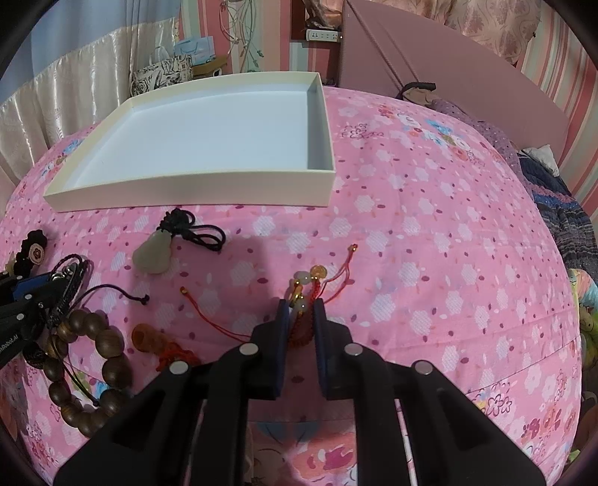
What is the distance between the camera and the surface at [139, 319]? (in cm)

~11.6 cm

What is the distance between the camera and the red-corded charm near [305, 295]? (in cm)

~12.8 cm

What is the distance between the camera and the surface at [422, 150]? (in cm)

~20.5 cm

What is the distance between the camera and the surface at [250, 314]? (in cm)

~12.5 cm

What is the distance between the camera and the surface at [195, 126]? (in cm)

~23.5 cm

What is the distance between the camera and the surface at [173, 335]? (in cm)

~11.3 cm

